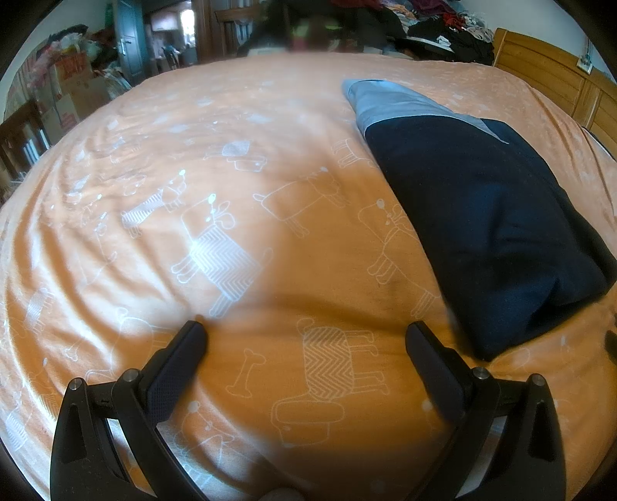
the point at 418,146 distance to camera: 16 centimeters
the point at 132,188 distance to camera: 18 centimeters
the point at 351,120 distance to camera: 24 centimeters
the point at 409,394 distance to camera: 10 centimeters
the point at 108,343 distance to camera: 10 centimeters
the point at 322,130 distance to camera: 22 centimeters
